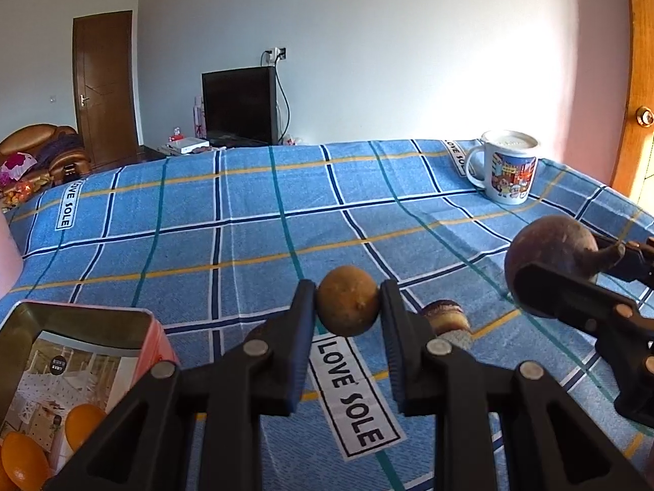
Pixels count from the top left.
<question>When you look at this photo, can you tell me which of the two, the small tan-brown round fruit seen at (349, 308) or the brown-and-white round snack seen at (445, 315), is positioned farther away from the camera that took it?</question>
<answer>the brown-and-white round snack</answer>
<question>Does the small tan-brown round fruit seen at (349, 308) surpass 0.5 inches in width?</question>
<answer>yes</answer>
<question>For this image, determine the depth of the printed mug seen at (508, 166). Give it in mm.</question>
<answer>around 400 millimetres</answer>
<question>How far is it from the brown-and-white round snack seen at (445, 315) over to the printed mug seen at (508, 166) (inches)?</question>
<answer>around 11.9 inches</answer>
